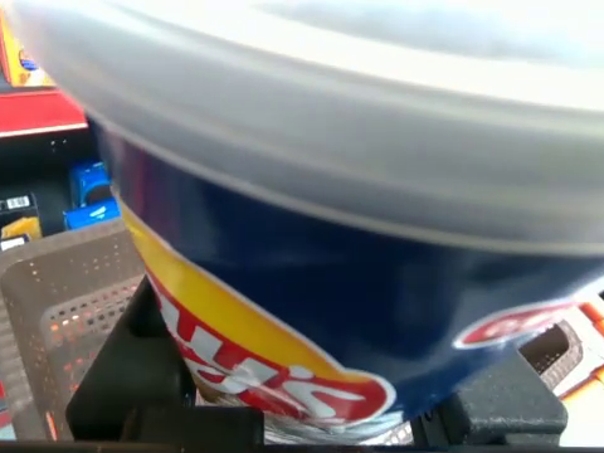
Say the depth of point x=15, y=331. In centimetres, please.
30.1 centimetres.
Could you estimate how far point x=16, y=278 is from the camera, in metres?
0.317 metres.
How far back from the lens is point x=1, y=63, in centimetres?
32.9 centimetres.
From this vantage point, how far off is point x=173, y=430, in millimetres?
64 millimetres.
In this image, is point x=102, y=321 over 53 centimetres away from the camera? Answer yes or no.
No.
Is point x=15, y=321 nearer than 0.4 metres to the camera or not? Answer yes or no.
Yes.
